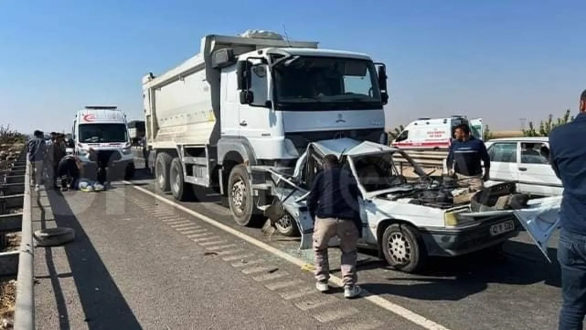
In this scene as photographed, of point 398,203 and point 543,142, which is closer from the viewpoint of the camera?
point 398,203

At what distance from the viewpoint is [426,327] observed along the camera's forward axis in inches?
171

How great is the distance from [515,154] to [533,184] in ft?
2.94

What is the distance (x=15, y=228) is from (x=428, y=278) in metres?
5.22

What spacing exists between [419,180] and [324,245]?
2495mm

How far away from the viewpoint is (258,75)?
8.05 m

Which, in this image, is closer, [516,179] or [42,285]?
[42,285]

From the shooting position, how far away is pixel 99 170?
16.7 metres

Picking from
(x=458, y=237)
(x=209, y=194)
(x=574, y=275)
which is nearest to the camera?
(x=574, y=275)

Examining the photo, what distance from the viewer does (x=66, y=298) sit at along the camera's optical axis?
5332 millimetres

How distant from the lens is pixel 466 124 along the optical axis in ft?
26.7

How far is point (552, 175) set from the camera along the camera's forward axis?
36.1ft

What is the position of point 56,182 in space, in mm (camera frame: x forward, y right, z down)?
(15891, -7722, 559)

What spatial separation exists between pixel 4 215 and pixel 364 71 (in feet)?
19.8

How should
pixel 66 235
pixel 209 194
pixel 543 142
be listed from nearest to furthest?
pixel 66 235, pixel 543 142, pixel 209 194

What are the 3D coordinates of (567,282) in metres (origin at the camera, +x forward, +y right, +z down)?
(3.35, 1.89, 0.81)

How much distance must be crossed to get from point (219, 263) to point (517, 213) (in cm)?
379

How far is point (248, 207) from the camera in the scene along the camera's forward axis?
28.1 feet

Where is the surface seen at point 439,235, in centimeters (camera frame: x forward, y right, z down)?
(549, 166, 79)

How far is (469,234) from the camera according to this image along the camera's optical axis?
5488mm

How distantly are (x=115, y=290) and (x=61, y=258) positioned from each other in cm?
193

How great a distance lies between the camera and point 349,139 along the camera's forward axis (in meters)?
7.94

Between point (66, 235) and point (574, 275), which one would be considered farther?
point (66, 235)
